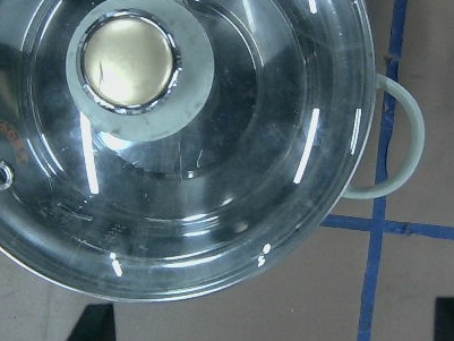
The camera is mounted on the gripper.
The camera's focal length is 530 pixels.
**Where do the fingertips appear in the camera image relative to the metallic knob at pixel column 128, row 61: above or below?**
below

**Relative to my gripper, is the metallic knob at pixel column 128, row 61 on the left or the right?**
left

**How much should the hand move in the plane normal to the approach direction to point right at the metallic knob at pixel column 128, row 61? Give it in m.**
left: 0.055 metres, up: 0.075 metres

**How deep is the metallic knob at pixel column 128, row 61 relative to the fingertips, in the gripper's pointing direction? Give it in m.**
0.067 metres

